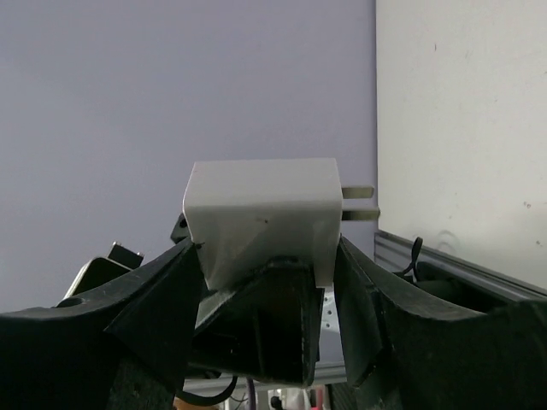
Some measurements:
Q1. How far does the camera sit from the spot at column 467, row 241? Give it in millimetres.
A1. The spot at column 467, row 241 appears at a camera distance of 452mm.

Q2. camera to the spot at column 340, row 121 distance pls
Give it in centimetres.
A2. The spot at column 340, row 121 sits 73.0cm from the camera.

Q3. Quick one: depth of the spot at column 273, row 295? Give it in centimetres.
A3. The spot at column 273, row 295 is at a depth of 13.3cm.

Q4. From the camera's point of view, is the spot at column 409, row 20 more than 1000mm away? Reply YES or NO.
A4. NO.

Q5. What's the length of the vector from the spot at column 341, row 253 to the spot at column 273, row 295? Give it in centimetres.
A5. The distance from the spot at column 341, row 253 to the spot at column 273, row 295 is 3.2cm.

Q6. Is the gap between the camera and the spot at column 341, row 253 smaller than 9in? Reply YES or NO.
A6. YES.

